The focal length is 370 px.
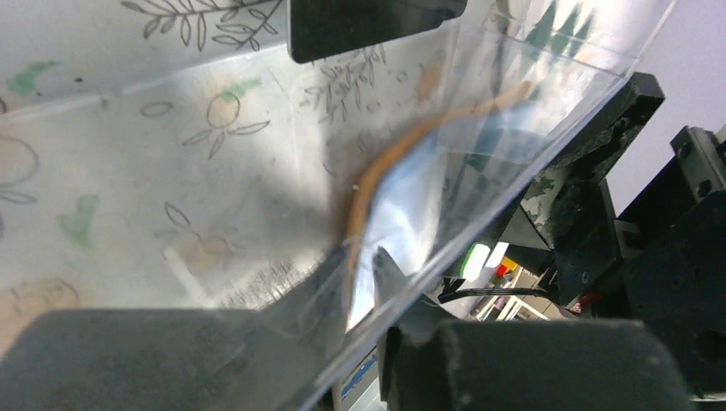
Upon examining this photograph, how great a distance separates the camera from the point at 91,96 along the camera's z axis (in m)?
0.062

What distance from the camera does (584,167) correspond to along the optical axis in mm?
168

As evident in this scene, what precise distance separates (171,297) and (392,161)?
0.097 metres

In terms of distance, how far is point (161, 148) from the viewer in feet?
0.250

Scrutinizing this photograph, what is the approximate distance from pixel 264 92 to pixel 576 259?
171mm

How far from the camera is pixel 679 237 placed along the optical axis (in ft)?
0.396

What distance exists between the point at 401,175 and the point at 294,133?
74 mm

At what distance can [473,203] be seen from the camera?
0.188m

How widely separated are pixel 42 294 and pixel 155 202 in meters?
0.027

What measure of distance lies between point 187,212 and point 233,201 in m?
0.013

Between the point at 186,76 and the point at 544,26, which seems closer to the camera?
the point at 186,76

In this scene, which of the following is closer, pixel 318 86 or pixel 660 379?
pixel 660 379

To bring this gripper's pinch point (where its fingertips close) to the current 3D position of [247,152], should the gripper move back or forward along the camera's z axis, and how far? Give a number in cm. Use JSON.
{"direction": "back", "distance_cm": 5.5}

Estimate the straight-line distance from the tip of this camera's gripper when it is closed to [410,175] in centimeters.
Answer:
4.8

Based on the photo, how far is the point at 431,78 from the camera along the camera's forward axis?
0.482 ft

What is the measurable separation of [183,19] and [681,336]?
136 mm

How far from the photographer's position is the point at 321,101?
0.105m

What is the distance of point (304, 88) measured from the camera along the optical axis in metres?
0.098

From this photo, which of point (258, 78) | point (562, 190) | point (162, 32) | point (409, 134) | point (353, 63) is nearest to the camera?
point (162, 32)

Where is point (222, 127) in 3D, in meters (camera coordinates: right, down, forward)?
(-0.033, -0.019, 0.085)

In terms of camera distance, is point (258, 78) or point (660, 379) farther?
point (258, 78)

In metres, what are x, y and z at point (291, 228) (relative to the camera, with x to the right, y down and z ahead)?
(-0.025, 0.006, 0.127)

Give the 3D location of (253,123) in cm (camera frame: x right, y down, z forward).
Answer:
(-2.8, -2.1, 9.1)

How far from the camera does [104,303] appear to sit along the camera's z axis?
8.5 cm

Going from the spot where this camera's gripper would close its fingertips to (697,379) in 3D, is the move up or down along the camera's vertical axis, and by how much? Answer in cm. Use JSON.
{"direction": "down", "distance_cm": 2.2}

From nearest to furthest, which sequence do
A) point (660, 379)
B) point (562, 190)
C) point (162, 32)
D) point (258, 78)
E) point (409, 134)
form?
point (660, 379), point (162, 32), point (258, 78), point (409, 134), point (562, 190)

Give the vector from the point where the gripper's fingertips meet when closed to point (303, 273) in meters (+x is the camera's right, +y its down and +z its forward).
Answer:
(-0.023, 0.007, 0.001)
